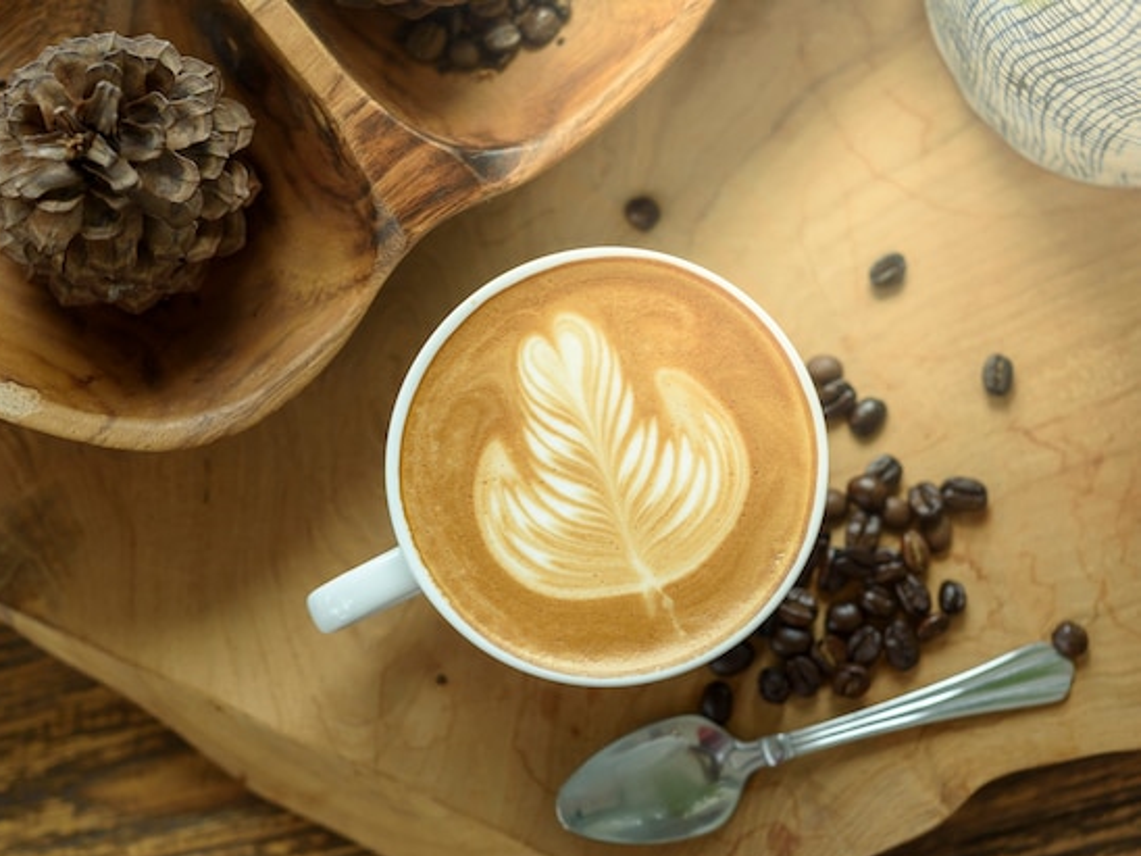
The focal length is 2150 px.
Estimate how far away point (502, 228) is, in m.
0.544
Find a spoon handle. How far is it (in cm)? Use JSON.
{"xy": [946, 700], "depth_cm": 53.1}
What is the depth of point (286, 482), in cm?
54.3
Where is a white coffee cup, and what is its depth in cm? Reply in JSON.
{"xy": [596, 471], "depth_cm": 49.3}
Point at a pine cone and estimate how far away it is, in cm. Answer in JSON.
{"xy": [117, 169], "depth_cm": 47.9}
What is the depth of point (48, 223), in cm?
48.3
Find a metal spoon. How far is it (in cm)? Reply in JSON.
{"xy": [719, 765], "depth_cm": 53.6}
